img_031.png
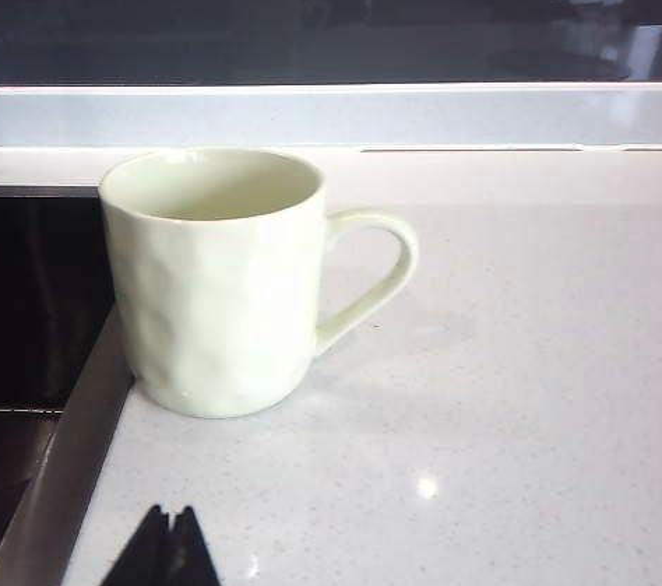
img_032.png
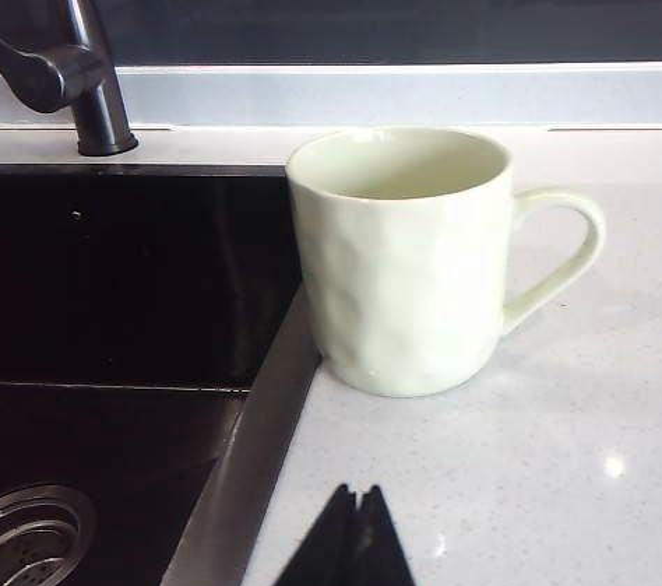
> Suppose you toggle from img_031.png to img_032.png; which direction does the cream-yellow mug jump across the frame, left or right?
Right.
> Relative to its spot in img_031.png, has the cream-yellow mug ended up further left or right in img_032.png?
Right.
